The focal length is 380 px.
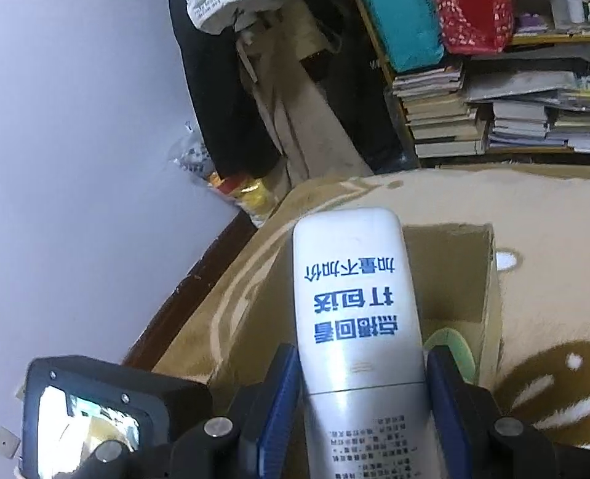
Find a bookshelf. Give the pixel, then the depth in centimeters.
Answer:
(512,53), 75.8 centimeters

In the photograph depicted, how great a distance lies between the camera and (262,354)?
24.6 cm

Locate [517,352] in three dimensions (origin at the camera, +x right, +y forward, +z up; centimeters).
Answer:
(16.3, 23.8, -8.4)

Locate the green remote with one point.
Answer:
(454, 348)

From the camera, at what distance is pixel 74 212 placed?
0.984 m

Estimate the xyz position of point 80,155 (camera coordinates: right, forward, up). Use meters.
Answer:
(-0.642, 0.973, 0.246)

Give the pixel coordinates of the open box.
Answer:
(472, 280)

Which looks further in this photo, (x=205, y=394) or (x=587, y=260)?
(x=587, y=260)

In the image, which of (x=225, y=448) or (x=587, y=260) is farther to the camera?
(x=587, y=260)

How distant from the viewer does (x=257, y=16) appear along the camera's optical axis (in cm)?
86.8

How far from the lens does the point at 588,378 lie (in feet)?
0.631

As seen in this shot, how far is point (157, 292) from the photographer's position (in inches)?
47.47

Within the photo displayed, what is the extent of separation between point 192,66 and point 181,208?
1.553 ft

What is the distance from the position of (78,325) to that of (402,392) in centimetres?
116.5

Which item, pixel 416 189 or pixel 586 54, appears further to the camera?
pixel 586 54

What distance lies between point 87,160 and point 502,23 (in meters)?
1.145

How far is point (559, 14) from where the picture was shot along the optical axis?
65.0 centimetres

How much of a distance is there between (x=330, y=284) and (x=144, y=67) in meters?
1.200

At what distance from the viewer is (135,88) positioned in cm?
104.8

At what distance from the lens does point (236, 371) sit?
8.98 inches
